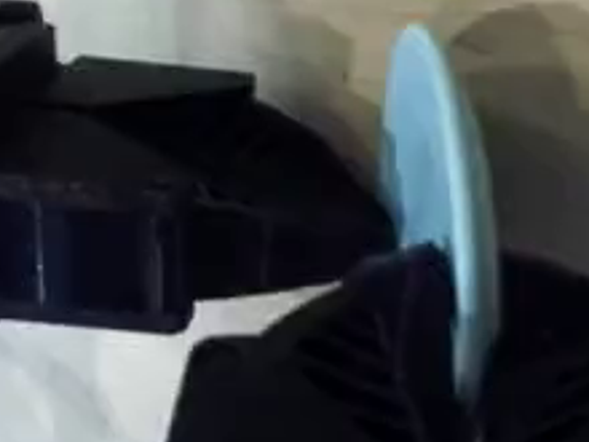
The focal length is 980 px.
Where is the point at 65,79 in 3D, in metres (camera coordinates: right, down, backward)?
(-0.060, -0.038, -0.277)

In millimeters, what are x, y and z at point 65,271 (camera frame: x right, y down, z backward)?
(-50, 11, -232)

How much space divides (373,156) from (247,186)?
0.145 feet

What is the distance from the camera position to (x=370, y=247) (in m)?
0.250

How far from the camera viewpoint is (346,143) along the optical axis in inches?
10.99

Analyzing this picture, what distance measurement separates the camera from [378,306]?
0.160 meters

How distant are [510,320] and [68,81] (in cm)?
16.0

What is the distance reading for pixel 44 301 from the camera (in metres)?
0.236

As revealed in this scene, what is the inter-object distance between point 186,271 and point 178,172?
0.023 meters

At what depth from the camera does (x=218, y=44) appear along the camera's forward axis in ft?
1.035

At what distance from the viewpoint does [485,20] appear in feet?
0.755

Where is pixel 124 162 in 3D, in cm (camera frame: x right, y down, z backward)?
(-3.8, -1.4, -23.2)

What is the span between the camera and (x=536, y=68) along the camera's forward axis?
0.725ft

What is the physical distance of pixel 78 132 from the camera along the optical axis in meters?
0.246

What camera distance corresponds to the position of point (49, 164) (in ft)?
0.751

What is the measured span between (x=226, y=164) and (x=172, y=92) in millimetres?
32

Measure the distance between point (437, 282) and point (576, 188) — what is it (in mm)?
71
